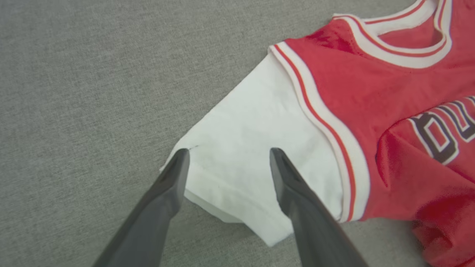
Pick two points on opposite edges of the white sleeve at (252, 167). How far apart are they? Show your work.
Real span ≈ 10.2 cm
Opposite edges: (194, 202), (317, 128)
Apparent span = √((317 - 194)² + (202 - 128)²) = 144 px
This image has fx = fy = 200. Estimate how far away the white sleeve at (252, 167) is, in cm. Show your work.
Distance = focal length × real span / apparent span = 200 × 10.2 / 144 = 14.2 cm
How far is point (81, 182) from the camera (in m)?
0.13
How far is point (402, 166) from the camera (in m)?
0.14
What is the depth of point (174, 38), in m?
0.16
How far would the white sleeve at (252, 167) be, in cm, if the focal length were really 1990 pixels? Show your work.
Distance = focal length × real span / apparent span = 1990 × 10.2 / 144 = 141.0 cm
